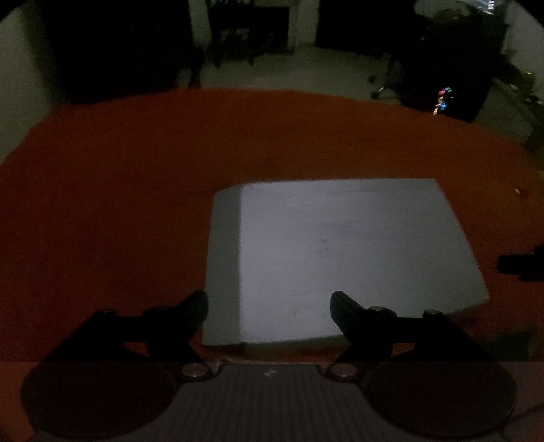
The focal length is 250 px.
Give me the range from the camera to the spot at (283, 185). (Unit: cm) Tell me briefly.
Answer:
From where the picture was taken, the spot at (283, 185) is about 39.8cm away.
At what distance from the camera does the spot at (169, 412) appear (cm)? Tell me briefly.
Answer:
The distance from the camera to the spot at (169, 412) is 4.3cm.
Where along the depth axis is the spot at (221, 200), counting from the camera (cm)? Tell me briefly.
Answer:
Relative to the camera, the spot at (221, 200) sits at a depth of 38.6cm.
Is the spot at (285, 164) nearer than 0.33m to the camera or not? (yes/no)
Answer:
no
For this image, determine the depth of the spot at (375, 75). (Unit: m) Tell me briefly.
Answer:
The spot at (375, 75) has a depth from the camera of 1.792m.
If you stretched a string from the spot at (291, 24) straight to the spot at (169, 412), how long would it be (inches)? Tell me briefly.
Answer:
The distance from the spot at (291, 24) to the spot at (169, 412) is 116.8in.
